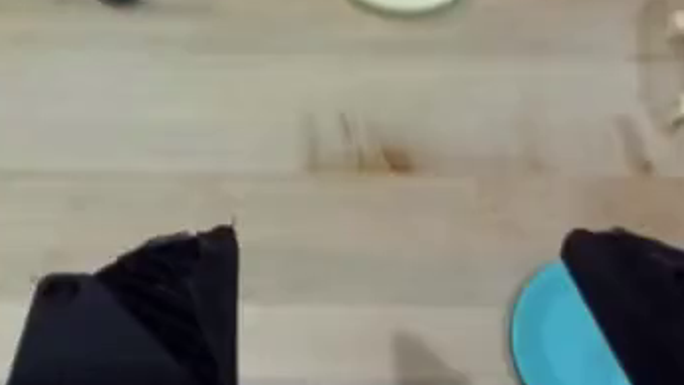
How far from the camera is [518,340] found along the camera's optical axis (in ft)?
1.539

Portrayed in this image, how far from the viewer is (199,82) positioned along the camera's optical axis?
500mm

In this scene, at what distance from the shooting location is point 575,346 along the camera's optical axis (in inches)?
18.71

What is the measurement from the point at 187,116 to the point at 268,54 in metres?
0.075

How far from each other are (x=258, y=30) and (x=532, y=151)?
21.0 cm

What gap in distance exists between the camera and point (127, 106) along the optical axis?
486 millimetres

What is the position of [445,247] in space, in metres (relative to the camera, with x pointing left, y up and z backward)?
(-0.066, -0.036, -0.488)

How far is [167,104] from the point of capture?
19.34 inches

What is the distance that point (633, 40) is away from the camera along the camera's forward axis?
0.564 m

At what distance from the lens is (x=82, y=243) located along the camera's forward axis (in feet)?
1.475

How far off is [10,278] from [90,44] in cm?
17.5

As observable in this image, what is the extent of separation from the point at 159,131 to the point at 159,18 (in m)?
0.090

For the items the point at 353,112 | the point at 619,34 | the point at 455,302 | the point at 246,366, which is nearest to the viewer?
the point at 246,366

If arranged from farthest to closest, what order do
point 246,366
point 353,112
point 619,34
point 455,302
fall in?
point 619,34 → point 353,112 → point 455,302 → point 246,366

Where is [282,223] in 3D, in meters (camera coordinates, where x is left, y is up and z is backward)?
(0.040, -0.020, -0.476)

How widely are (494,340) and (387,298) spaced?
0.071 m

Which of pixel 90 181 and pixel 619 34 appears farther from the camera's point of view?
pixel 619 34

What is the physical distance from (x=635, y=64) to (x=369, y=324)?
277 mm

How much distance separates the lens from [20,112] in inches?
18.58

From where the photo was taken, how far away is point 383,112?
0.514 meters

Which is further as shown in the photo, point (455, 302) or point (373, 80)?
point (373, 80)

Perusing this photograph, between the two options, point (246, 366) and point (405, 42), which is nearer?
point (246, 366)

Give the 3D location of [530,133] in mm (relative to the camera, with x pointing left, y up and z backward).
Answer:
(-128, 41, -525)
